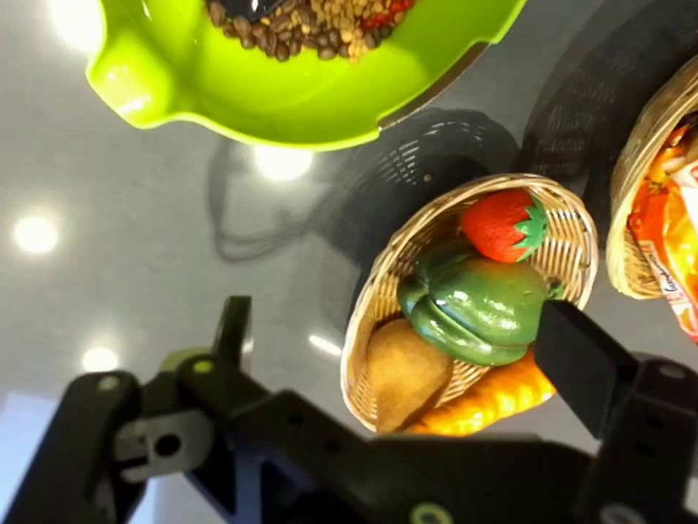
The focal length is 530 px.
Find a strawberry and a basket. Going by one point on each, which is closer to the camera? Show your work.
Strawberry: at (499, 225), depth ≈ 32.1 cm
Basket: at (358, 320), depth ≈ 35.5 cm
Comparison: 32.1 < 35.5
Answer: strawberry
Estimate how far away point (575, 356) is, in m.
0.139
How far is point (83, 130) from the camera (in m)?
0.316
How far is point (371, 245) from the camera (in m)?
0.388
